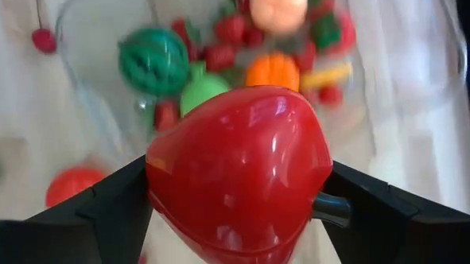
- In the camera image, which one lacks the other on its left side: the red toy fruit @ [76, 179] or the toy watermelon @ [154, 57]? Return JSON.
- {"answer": "the red toy fruit"}
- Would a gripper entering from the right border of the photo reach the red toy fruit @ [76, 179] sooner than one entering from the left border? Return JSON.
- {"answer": "no"}
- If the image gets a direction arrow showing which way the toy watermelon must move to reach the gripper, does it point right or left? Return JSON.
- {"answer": "right"}
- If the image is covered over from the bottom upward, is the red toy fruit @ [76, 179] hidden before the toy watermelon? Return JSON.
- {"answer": "yes"}
